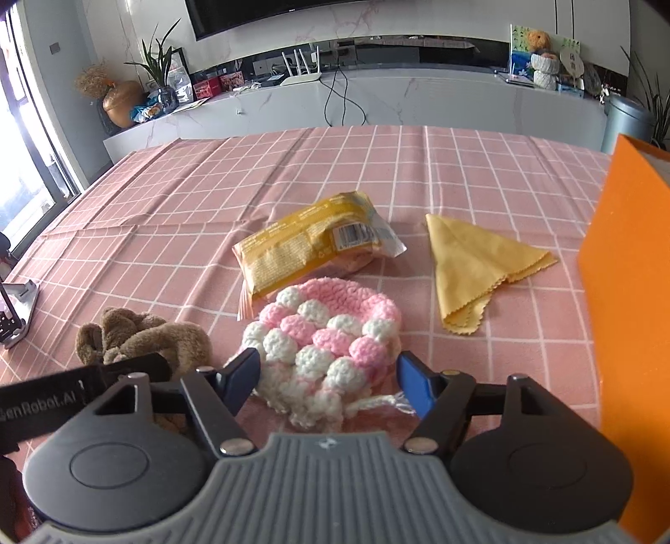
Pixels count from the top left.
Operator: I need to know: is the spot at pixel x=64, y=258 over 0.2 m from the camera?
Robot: Yep
